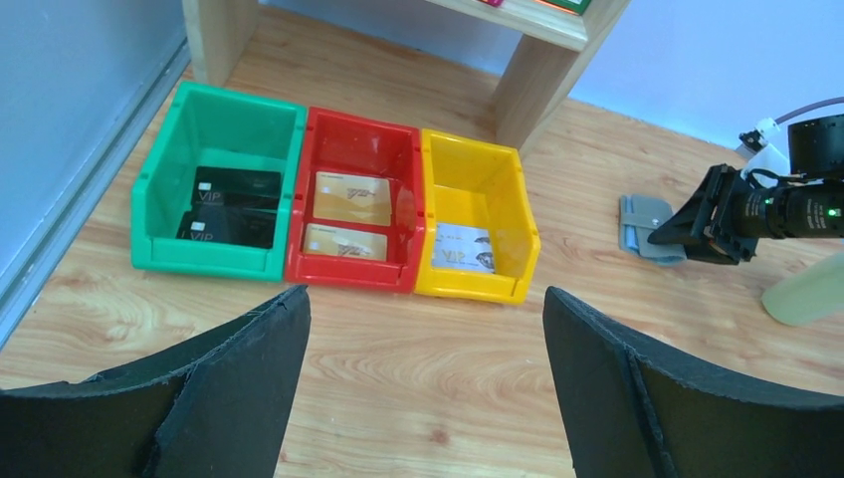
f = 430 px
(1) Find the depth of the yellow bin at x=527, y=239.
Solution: 17.4 inches
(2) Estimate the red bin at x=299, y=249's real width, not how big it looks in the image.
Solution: 4.6 inches
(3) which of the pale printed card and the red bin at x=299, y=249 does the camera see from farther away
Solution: The pale printed card
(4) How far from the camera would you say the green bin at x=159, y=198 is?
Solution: 14.6 inches
